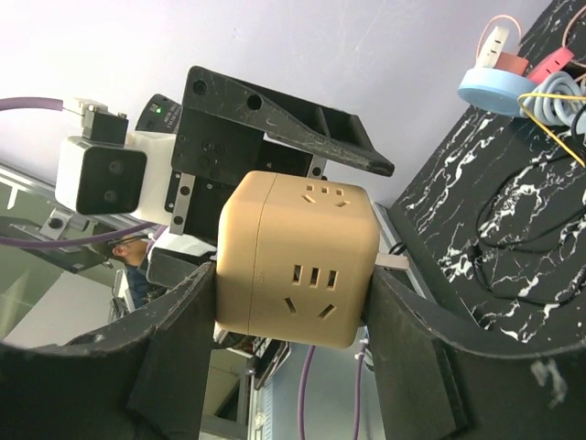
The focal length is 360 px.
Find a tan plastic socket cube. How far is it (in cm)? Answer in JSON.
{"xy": [298, 240], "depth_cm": 12.3}
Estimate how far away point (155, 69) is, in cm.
63.9
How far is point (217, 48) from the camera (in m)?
0.626
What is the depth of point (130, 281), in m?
0.745
